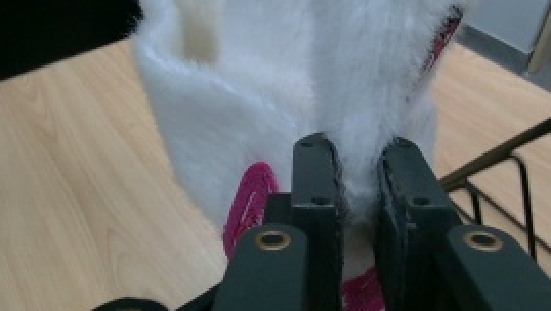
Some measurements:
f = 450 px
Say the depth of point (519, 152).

42.5 cm

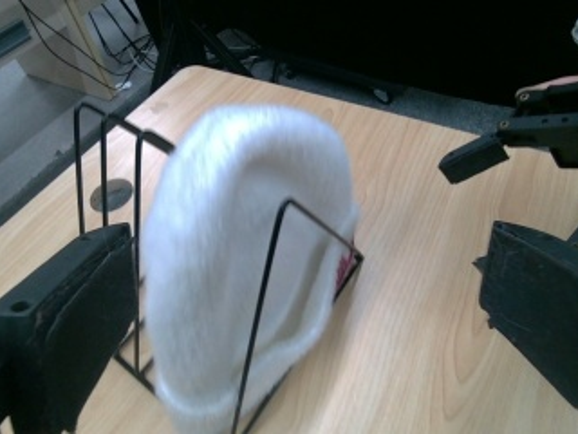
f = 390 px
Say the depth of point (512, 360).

29.4 cm

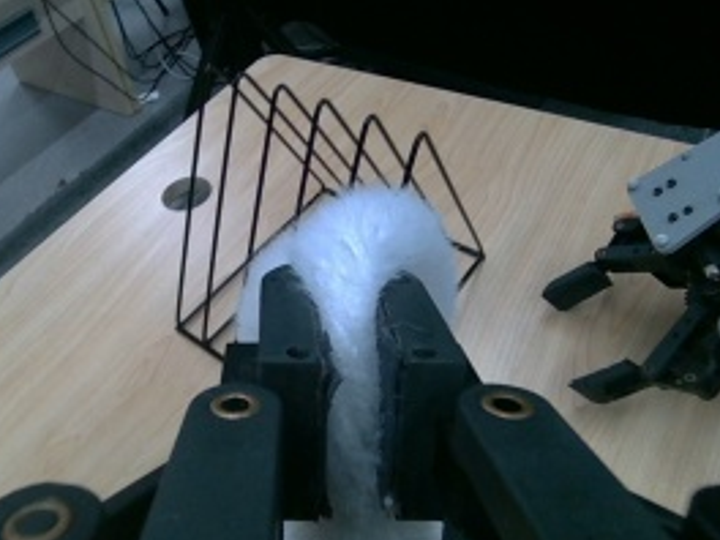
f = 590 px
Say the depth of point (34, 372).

42.6 cm

